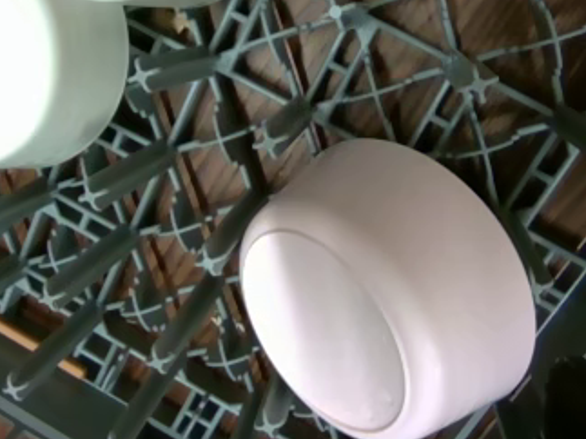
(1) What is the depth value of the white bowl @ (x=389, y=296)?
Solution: 18.3 cm
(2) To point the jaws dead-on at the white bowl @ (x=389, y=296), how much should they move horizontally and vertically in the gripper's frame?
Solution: right 3.9 cm, down 4.1 cm
